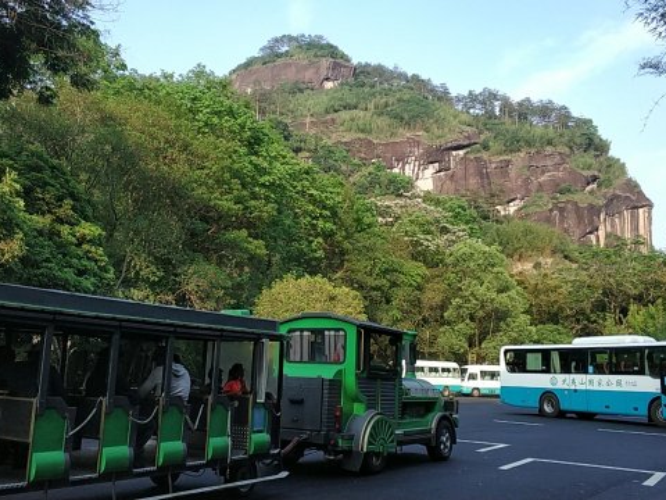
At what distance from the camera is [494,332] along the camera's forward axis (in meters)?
54.1

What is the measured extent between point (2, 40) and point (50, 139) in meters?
15.5

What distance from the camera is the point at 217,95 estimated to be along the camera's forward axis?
37113 millimetres

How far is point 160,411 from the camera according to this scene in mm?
8376

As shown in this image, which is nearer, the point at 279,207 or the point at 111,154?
the point at 111,154

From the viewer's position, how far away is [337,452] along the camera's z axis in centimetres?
1181

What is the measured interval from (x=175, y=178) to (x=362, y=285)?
66.2 feet

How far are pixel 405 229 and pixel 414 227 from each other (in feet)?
2.74

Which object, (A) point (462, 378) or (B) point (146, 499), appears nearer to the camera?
(B) point (146, 499)

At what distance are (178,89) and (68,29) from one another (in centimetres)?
2579

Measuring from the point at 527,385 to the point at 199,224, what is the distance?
15.1 m

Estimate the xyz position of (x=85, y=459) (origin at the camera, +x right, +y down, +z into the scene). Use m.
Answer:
(-2.65, 2.23, 7.79)

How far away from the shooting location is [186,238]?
31656mm

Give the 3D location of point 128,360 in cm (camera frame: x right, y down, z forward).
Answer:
(-247, 133, 879)

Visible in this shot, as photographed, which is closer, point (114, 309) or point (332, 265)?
point (114, 309)

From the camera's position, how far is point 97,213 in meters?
26.5

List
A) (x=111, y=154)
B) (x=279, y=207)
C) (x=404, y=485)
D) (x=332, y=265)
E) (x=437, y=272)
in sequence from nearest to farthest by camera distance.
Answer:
(x=404, y=485), (x=111, y=154), (x=279, y=207), (x=332, y=265), (x=437, y=272)

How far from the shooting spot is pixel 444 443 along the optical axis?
568 inches

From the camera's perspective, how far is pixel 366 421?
1179 centimetres

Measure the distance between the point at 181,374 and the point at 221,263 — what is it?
2459 cm

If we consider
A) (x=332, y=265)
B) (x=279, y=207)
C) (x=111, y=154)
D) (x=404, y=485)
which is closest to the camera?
(x=404, y=485)

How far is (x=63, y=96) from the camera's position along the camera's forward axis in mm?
26816

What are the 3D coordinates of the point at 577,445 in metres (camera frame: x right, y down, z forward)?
(5.88, 4.68, 17.58)
